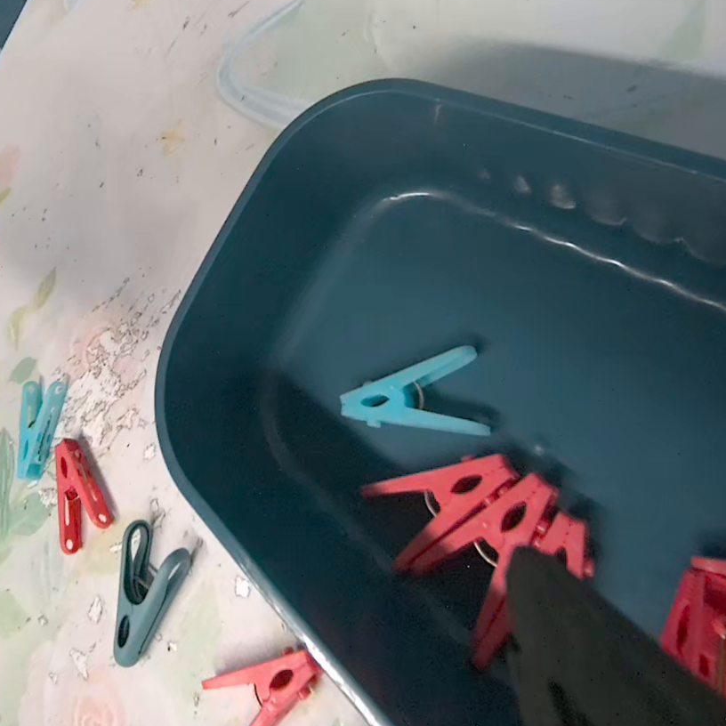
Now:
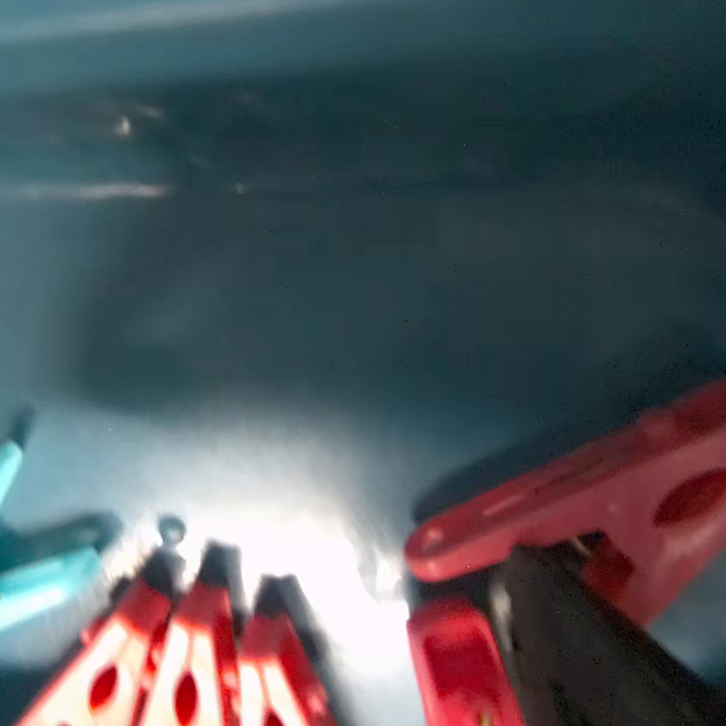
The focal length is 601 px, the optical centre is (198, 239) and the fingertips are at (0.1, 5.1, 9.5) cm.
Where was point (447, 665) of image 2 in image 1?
[712, 593]
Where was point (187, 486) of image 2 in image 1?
[561, 427]
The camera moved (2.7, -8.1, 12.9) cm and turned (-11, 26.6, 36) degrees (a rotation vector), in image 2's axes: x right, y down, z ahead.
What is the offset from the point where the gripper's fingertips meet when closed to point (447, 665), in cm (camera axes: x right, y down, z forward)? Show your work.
In image 1: (712, 593)
Lens distortion: small
With the camera's turn undone = (712, 593) rotated by (11, -26.6, -36) degrees = (392, 203)
Disparity in y = 203 - 665 = -462 px
Pixels from centre = 203 - 239 = -36 px
Depth = (focal length · move down - pixels from centre · move ahead) / disparity = (601 · (-8.1) - (-36) · 12.9) / (-462) = (-4868.1 - (-464.4)) / (-462) = -4403.7 / (-462) = 9.5 cm
Right of the camera ≈ 3.9 cm
Down from the camera ≈ 6.3 cm
Offset = (right, down, depth) - fingertips = (3.9, 6.3, 9.5) - (0.1, 5.1, 9.5) = (3.8, 1.2, 0.0) cm
Between the fingers? maybe
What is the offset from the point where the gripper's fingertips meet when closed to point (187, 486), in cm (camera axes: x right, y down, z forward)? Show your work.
In image 1: (561, 427)
Lens distortion: small
With the camera's turn undone = (561, 427) rotated by (11, -26.6, -36) degrees = (258, 163)
Disparity in y = 163 - 486 = -323 px
Pixels from centre = 163 - 239 = -76 px
Depth = (focal length · move down - pixels from centre · move ahead) / disparity = (601 · (-8.1) - (-76) · 12.9) / (-323) = (-4868.1 - (-980.4)) / (-323) = -3887.7 / (-323) = 12.0 cm
Right of the camera ≈ -0.2 cm
Down from the camera ≈ 4.6 cm
Offset = (right, down, depth) - fingertips = (-0.2, 4.6, 12.0) - (0.1, 5.1, 9.5) = (-0.3, -0.5, 2.5) cm
Between the fingers? no
